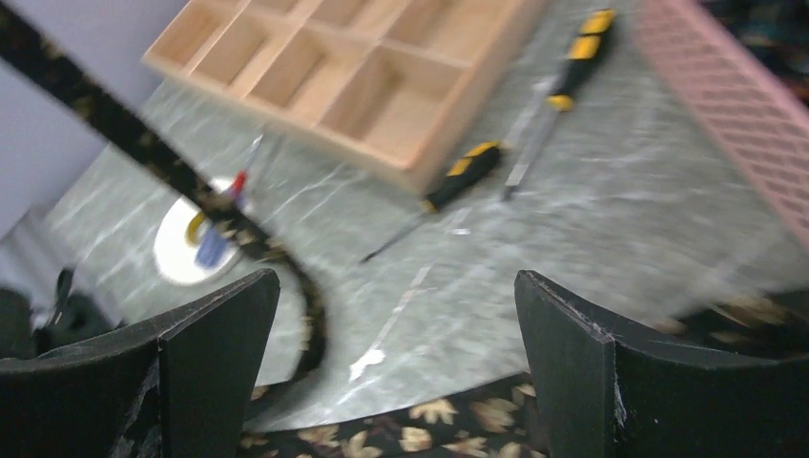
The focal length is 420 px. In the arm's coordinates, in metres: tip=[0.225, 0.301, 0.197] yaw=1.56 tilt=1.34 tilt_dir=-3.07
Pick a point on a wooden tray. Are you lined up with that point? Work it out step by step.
Wooden tray: pixel (366, 75)
Going straight down, the gripper lands at: (488, 357)
Error right in the picture ≈ -0.093 m
Error up in the picture ≈ 0.270 m
Picture right, in the arm's axes = (cos(yaw), sin(yaw)) = (cos(1.56), sin(1.56)) = (0.011, 1.000)
Picture up, in the arm's axes = (-sin(yaw), cos(yaw)) = (-1.000, 0.011)
Move = error right × picture right + error up × picture up = -0.093 × (0.011, 1.000) + 0.270 × (-1.000, 0.011) = (-0.271, -0.090) m
Target = tip + move = (0.225, 0.301) + (-0.271, -0.090) = (-0.046, 0.211) m
Length of the move = √((-0.271)² + (-0.090)²) = 0.286 m
Lined up (within 0.02 m)? 0.286 ≥ 0.02, so no
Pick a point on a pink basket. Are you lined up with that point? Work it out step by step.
Pink basket: pixel (751, 114)
Going straight down, the gripper lands at: (488, 357)
Error right in the picture ≈ 0.190 m
Error up in the picture ≈ 0.132 m
Picture right, in the arm's axes = (cos(yaw), sin(yaw)) = (cos(1.56), sin(1.56)) = (0.011, 1.000)
Picture up, in the arm's axes = (-sin(yaw), cos(yaw)) = (-1.000, 0.011)
Move = error right × picture right + error up × picture up = 0.190 × (0.011, 1.000) + 0.132 × (-1.000, 0.011) = (-0.130, 0.191) m
Target = tip + move = (0.225, 0.301) + (-0.130, 0.191) = (0.095, 0.492) m
Length of the move = √((-0.130)² + 0.191²) = 0.231 m
Lined up (within 0.02 m)? 0.231 ≥ 0.02, so no
